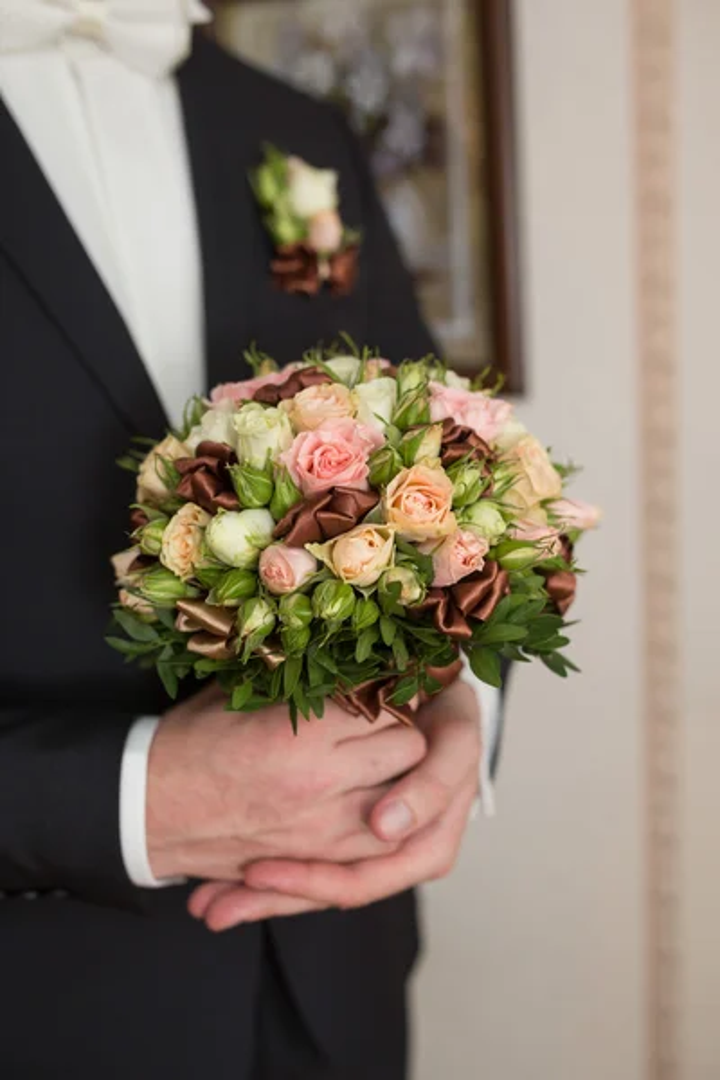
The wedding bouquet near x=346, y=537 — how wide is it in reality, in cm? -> 22.0 cm.
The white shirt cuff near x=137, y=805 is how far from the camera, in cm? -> 82.5 cm.
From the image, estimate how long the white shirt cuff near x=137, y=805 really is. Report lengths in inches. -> 3.3 in.
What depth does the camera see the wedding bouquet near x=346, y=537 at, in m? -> 0.722 m.
